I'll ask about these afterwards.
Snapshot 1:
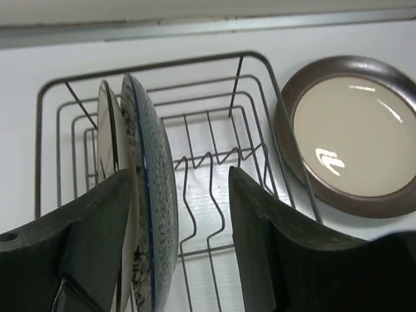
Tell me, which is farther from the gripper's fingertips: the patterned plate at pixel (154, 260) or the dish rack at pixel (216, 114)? The dish rack
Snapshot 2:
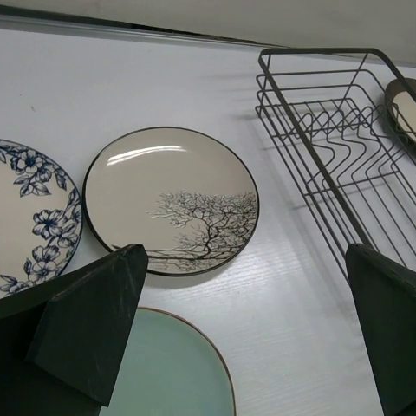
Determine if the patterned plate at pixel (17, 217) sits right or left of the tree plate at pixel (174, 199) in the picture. Left
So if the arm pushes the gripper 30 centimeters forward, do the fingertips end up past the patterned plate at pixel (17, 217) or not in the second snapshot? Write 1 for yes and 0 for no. 1
